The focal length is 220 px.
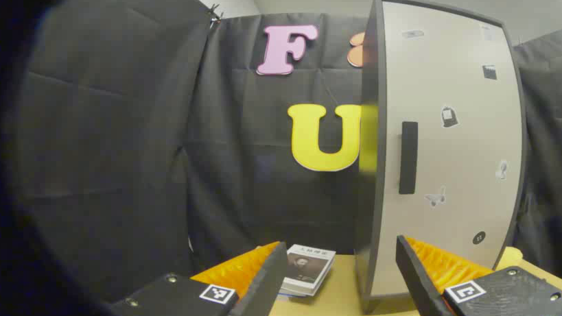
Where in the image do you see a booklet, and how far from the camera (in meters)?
(309, 269), 0.632 meters

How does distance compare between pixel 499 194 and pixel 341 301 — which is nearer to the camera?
pixel 499 194

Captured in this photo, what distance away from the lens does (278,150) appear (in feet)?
3.174

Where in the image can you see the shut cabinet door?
[451, 148]

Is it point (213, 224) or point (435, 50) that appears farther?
point (213, 224)

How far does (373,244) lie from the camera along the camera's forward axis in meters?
0.398

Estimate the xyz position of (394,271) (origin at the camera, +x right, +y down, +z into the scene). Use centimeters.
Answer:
(23.1, 30.7, 38.9)

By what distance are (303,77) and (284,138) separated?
336 mm

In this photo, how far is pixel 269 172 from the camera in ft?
3.207

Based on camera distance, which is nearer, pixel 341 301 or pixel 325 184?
pixel 341 301

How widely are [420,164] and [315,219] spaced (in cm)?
65.5

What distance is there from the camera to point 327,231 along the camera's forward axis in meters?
0.929

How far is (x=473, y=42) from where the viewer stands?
0.997ft

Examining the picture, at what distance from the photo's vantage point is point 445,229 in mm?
360

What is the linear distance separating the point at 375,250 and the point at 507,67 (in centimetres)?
62.7

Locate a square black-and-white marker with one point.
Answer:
[217,294]

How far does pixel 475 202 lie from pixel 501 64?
0.415 m

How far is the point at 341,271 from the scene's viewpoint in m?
0.749

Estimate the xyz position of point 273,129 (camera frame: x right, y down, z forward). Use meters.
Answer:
(-0.036, -0.145, 0.981)

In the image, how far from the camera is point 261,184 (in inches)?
38.86
